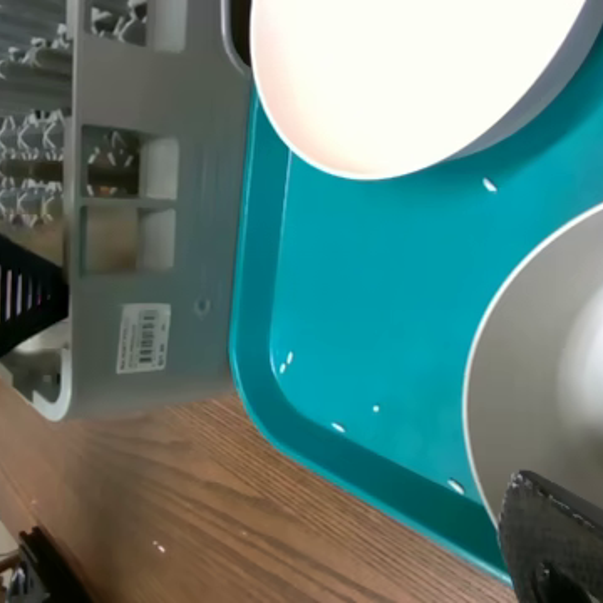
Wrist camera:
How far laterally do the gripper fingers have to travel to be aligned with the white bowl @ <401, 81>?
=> right 6.1 cm
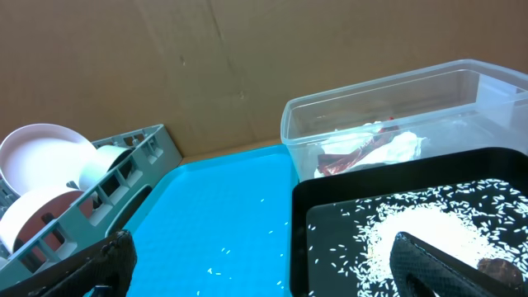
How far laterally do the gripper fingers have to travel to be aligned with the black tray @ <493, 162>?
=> right 28.8 cm
